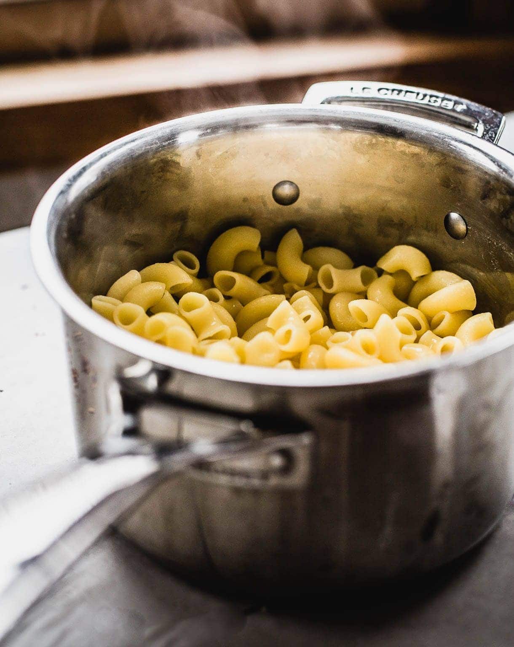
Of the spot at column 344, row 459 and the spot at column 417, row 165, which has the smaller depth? spot at column 344, row 459
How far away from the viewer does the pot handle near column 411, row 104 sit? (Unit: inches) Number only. 18.4
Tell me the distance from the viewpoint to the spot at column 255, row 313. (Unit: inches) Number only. 18.5
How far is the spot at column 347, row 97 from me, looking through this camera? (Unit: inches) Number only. 18.9
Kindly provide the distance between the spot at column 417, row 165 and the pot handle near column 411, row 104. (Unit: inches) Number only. 1.3
